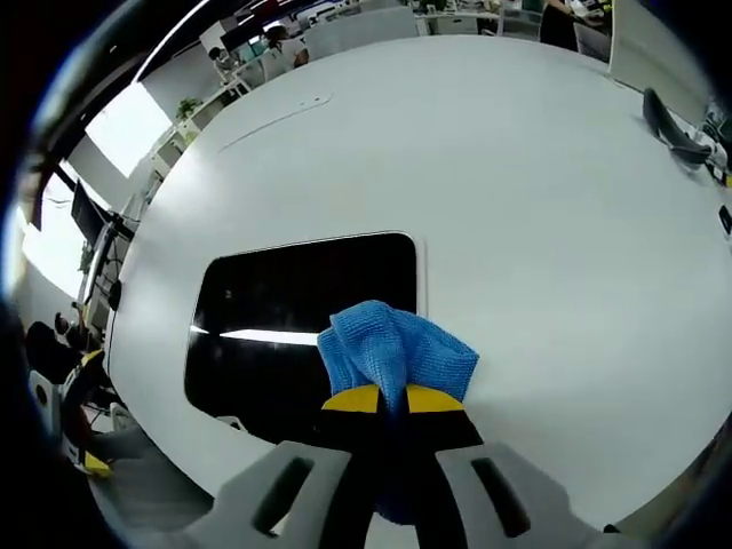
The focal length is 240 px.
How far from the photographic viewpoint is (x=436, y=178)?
0.196 meters

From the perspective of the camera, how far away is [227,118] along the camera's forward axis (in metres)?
0.571

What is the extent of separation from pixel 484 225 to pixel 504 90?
290 mm

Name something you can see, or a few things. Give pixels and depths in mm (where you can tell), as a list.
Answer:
- blue cloth [395, 349]: 107 mm
- mirror [304, 316]

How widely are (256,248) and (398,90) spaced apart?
12.62 inches

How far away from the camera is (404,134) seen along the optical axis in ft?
0.775

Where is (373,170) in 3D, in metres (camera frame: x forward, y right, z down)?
(0.219, -0.006, -0.105)

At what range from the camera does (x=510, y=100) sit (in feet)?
0.772

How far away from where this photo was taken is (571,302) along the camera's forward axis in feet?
0.416

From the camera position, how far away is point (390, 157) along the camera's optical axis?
223 mm

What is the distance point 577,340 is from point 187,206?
0.568m

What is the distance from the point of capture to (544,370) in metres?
0.116

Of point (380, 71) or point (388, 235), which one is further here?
point (380, 71)

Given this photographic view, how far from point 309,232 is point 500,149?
20.6 centimetres

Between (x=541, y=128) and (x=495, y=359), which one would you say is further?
(x=541, y=128)

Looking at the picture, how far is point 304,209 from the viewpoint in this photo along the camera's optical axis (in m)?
0.220

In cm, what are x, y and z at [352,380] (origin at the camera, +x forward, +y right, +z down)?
(11.2, -1.3, 5.1)

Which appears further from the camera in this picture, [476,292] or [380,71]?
[380,71]
